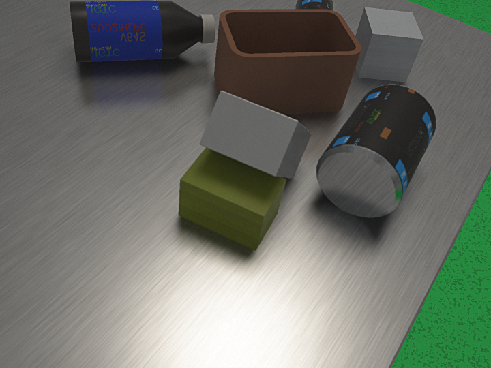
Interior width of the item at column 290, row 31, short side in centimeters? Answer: 7 centimetres
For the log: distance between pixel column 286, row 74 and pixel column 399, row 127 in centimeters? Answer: 13 centimetres
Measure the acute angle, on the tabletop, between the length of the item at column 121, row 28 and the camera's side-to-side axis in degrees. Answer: 14°
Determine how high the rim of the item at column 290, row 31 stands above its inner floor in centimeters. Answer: 6 centimetres
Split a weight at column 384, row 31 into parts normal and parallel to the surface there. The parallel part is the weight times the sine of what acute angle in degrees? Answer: 1°
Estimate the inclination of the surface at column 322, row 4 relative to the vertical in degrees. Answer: 75°
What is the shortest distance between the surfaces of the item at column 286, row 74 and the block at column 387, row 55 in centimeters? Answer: 3 centimetres
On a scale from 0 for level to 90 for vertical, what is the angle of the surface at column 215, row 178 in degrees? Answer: 0°
